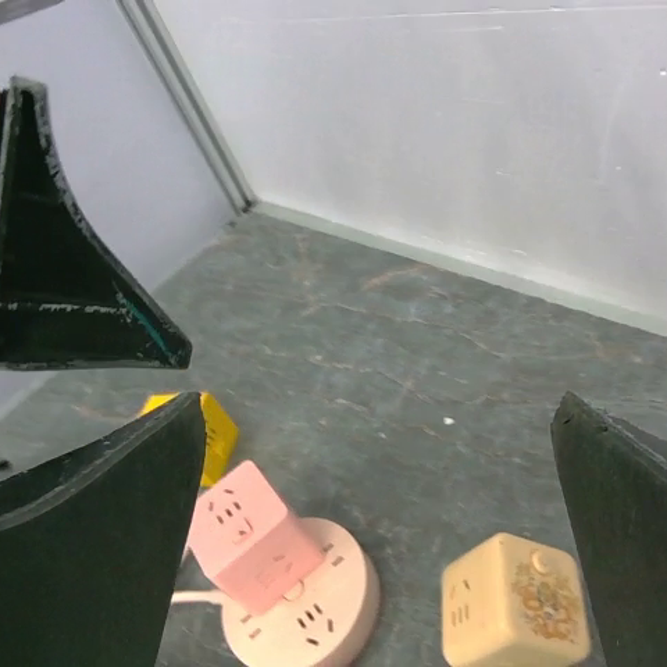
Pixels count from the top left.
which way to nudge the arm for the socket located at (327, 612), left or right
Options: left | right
left
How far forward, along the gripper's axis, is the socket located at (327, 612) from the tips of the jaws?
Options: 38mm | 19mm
19mm
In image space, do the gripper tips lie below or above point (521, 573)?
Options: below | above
above
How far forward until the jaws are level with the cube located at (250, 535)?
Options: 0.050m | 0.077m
0.050m
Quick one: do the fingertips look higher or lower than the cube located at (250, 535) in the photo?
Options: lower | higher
higher
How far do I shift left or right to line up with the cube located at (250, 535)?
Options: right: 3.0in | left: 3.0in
left: 3.0in
